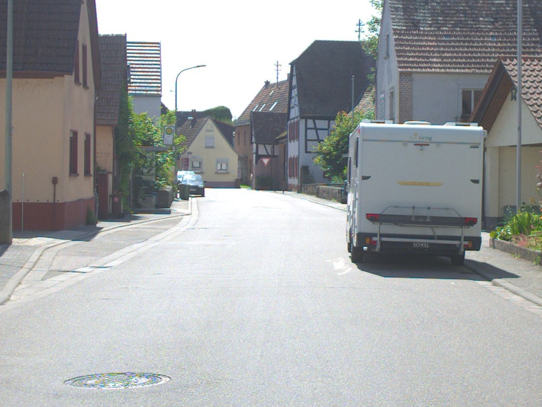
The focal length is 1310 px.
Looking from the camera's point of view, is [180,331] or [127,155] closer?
[180,331]

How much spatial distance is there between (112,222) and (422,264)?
19984mm

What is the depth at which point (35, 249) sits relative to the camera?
94.7ft

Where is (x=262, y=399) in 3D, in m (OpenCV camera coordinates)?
(-0.06, 1.38, 9.26)

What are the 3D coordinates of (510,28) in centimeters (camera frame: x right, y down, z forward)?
(1009, -731, 5532)

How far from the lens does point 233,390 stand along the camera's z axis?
9.64 metres

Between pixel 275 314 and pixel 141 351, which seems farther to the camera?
pixel 275 314

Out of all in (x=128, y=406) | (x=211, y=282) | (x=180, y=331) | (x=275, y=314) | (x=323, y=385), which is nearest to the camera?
(x=128, y=406)

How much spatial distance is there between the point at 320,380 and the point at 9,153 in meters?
28.0

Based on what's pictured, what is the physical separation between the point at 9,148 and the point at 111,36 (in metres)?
7.23

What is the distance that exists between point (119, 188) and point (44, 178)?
1067 centimetres

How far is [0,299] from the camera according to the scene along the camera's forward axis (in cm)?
1752

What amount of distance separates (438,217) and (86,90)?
1803 centimetres

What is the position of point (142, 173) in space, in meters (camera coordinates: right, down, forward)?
(-5.44, -1.27, 55.22)

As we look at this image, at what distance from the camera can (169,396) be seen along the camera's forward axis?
9.35 meters

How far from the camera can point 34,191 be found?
37.0 metres

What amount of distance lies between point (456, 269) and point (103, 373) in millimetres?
14556

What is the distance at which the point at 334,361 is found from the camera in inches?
443

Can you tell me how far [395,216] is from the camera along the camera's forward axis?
2339cm

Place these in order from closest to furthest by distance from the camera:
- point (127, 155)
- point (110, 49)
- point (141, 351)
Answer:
point (141, 351) → point (110, 49) → point (127, 155)

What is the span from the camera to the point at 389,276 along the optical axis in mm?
21982

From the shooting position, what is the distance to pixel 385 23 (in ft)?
211

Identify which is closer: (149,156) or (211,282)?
(211,282)
